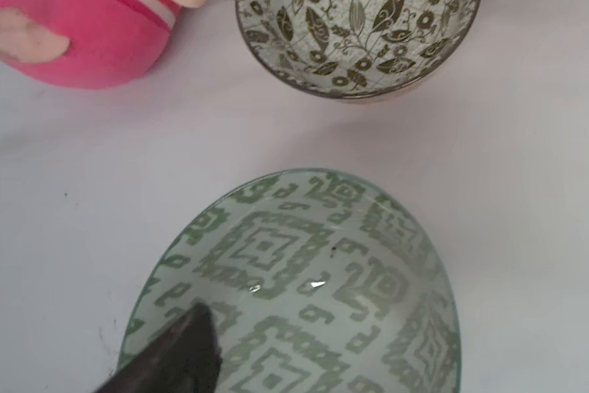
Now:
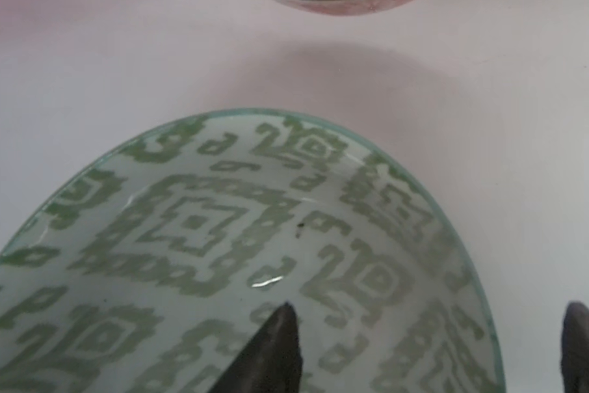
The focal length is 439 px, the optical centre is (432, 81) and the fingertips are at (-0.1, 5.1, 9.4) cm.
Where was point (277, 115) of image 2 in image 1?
[323, 172]
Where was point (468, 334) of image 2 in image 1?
[439, 306]
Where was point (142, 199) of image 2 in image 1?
[236, 227]
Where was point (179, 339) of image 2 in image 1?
[252, 329]
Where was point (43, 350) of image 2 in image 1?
[175, 324]
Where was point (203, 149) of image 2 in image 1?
[276, 194]
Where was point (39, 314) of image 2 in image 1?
[176, 300]
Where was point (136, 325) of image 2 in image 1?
[225, 316]
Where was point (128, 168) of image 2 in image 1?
[232, 207]
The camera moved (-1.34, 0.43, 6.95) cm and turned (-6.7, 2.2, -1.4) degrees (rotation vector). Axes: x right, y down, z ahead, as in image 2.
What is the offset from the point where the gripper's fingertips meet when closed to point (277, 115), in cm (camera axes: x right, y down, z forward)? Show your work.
In image 1: (323, 172)
Lens distortion: small
Corrected for the turn = (323, 172) rotated by (6.7, -2.2, 1.4) degrees = (305, 117)
Disparity in x = 305 - 277 = 28 px
Pixels from centre = 305 - 432 = -127 px
Depth = (focal length · move right - pixels from centre · move ahead) / disparity = (439 · (-1.34) - (-127) · 6.95) / 28 = (-588.26 - (-882.65)) / 28 = 294.39 / 28 = 10.5 cm
Right of the camera = (x - centre x) · depth / focal length = (277 - 432) · 10.5 / 439 = -3.7 cm
Down from the camera = (y - centre y) · depth / focal length = (115 - 81) · 10.5 / 439 = 0.8 cm
From the fingertips = (right, down, depth) - fingertips = (-3.7, 0.8, 10.5) - (-0.1, 5.1, 9.4) = (-3.6, -4.3, 1.1) cm
Between the fingers? no
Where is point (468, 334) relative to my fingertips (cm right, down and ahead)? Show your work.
In image 1: (439, 306)
Lens distortion: small
Corrected for the turn = (439, 306) rotated by (6.7, -2.2, 1.4) degrees = (418, 245)
Disparity in y = 245 - 334 = -89 px
Pixels from centre = 245 - 81 = 164 px
Depth = (focal length · move down - pixels from centre · move ahead) / disparity = (439 · 0.43 - 164 · 6.95) / (-89) = (188.77 - 1139.8) / (-89) = -951.03 / (-89) = 10.7 cm
Right of the camera ≈ 0.9 cm
Down from the camera ≈ 5.8 cm
From the fingertips = (right, down, depth) - fingertips = (0.9, 5.8, 10.7) - (-0.1, 5.1, 9.4) = (1.0, 0.7, 1.3) cm
Between the fingers? maybe
